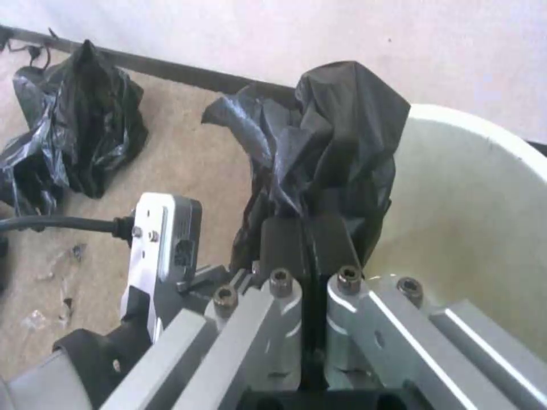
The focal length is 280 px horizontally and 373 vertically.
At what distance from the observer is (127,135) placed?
0.714m

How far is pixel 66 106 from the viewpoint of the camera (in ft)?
2.230

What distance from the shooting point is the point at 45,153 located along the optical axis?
694 millimetres

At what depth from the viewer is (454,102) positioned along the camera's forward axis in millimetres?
454

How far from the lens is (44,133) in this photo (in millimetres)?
687

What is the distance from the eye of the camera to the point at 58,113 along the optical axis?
2.211ft

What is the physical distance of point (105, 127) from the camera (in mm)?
722

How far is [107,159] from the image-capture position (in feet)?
2.330

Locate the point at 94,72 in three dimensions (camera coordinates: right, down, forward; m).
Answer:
(-0.474, -0.261, 0.728)

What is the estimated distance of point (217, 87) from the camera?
759 mm
